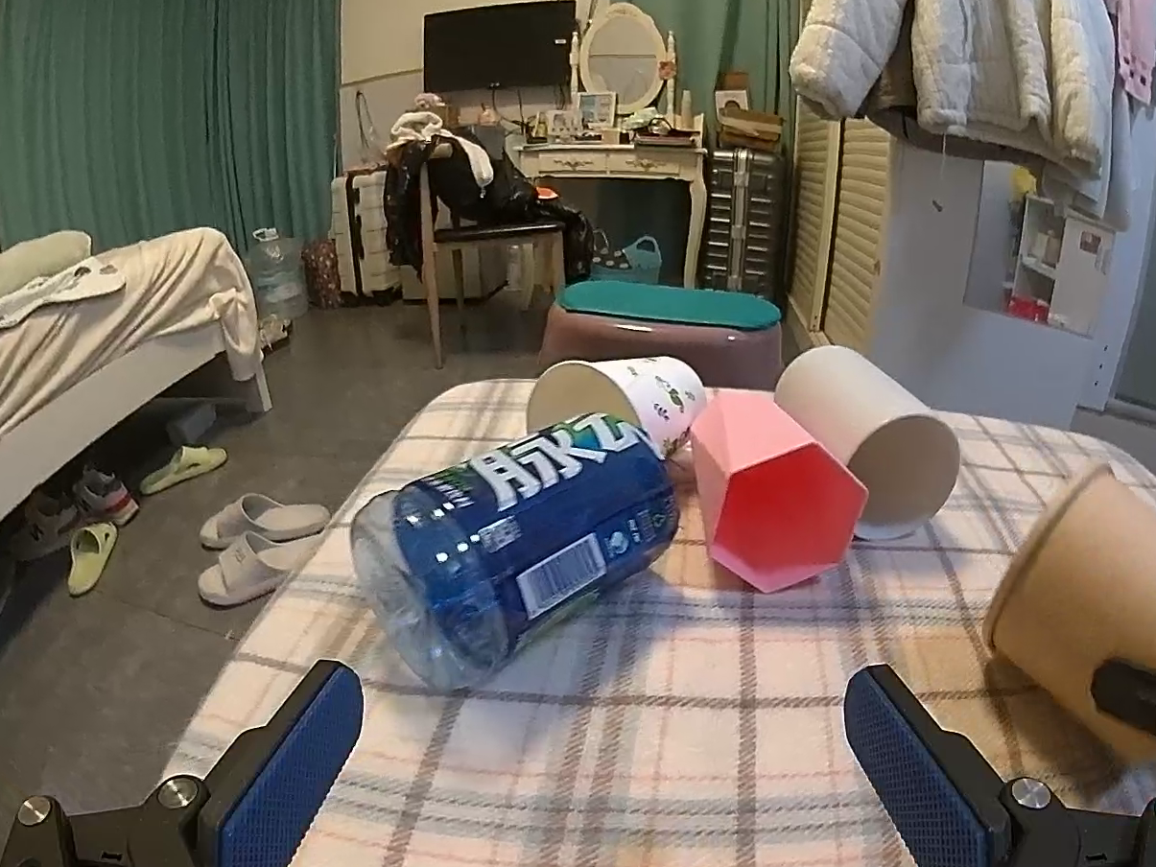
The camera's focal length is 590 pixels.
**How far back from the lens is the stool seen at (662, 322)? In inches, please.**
28.5 in

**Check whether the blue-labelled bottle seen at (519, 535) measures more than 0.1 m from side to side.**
no

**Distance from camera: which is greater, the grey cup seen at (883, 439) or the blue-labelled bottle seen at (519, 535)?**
the grey cup

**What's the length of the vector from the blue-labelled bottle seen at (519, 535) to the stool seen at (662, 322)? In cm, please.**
60.2 cm

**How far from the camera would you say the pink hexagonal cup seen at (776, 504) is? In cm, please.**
22.3 cm

